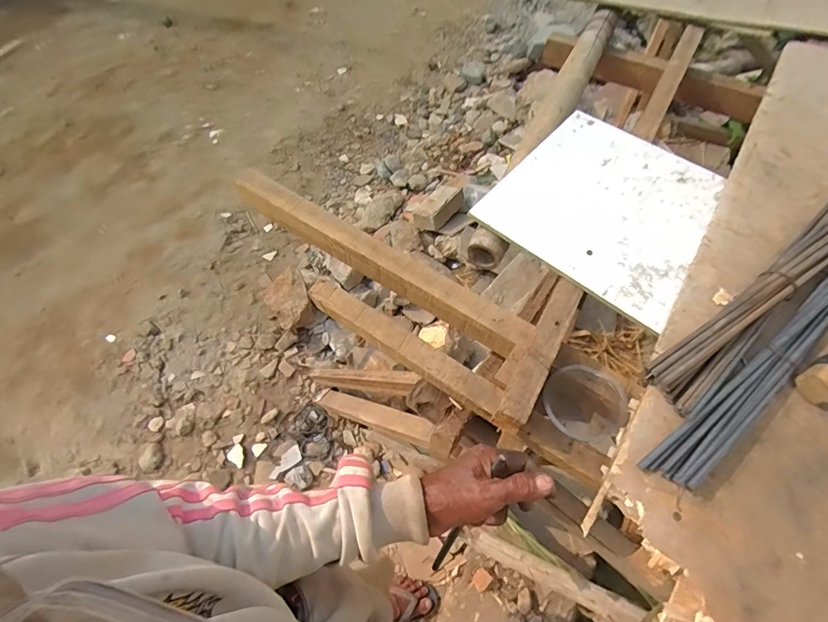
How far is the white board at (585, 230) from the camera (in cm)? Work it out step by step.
Edge pixels: (473, 206), (672, 308)
Physical span ~ 31.0 cm
Span in the image = sqrt((672 - 473)**2 + (308 - 206)**2) = 224 px
Focal length ~ 420 px
Distance = focal length * physical span / span in the image = 420 * 31.0 / 224 = 58.1 cm
